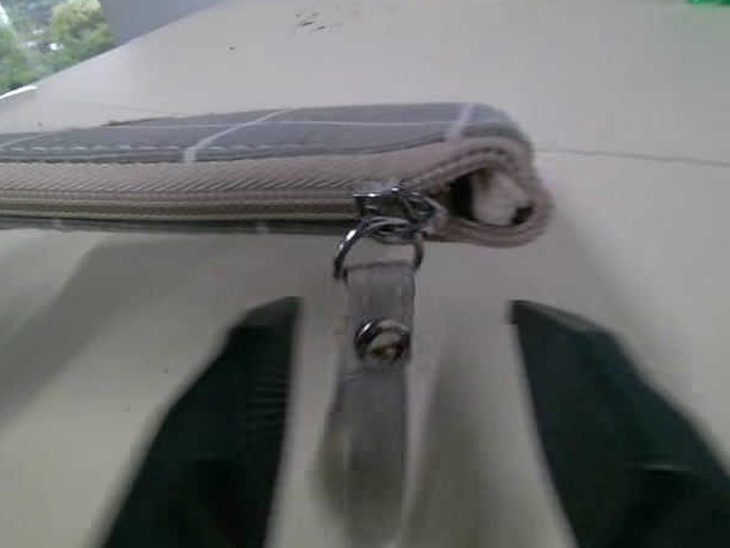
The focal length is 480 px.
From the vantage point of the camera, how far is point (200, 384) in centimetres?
7.1

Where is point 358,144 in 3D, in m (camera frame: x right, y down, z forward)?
(-0.001, -0.027, 0.100)

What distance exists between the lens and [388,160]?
0.093m

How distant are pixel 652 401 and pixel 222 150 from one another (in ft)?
0.290

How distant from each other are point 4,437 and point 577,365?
15.5 cm

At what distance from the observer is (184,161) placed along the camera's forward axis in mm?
97

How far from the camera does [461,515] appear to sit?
92 millimetres

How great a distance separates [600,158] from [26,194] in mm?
201

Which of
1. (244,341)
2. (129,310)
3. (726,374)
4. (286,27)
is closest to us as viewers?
(244,341)

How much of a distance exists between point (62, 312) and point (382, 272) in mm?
149

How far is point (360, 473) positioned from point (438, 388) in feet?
0.086

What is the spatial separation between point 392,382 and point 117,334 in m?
0.116

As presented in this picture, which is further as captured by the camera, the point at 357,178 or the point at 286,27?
the point at 286,27

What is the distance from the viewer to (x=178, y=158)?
9.9cm

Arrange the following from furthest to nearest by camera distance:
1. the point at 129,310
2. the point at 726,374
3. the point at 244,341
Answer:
the point at 129,310 > the point at 726,374 > the point at 244,341

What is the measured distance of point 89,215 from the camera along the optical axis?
10.4 centimetres

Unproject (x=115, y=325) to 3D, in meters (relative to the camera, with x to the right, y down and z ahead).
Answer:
(-0.088, 0.018, 0.167)

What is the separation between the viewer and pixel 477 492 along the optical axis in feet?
0.310

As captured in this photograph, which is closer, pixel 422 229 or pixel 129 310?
pixel 422 229

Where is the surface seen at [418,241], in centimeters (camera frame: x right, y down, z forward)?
(1.0, -0.6, 9.3)

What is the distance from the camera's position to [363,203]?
0.295 feet

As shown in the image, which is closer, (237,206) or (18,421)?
(237,206)

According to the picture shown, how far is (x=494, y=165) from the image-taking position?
0.307ft
